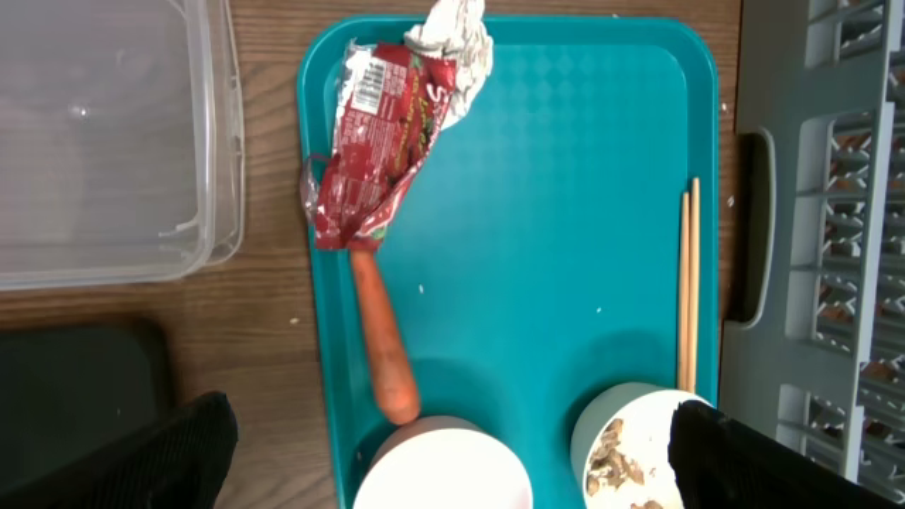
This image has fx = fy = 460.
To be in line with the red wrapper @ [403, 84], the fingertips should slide 3 centimeters to the left.
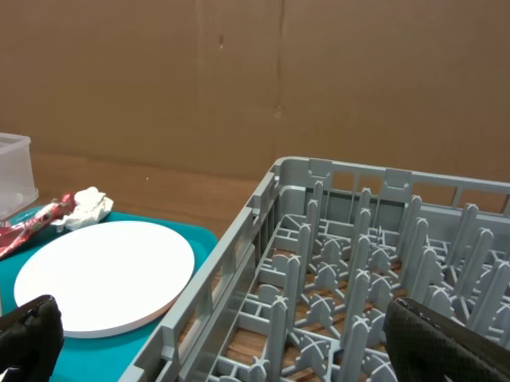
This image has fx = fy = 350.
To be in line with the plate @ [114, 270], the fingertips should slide 13 centimeters to the left.
